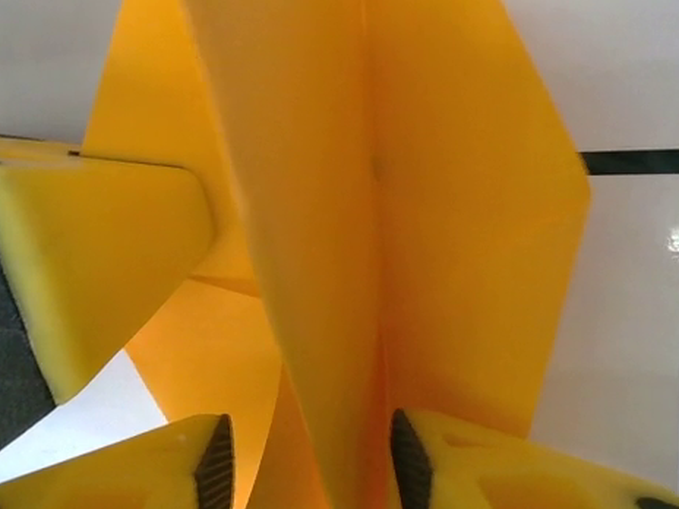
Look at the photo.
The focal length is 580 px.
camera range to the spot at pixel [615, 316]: 10 centimetres
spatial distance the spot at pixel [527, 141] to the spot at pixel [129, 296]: 7 centimetres
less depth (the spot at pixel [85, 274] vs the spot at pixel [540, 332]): the spot at pixel [85, 274]
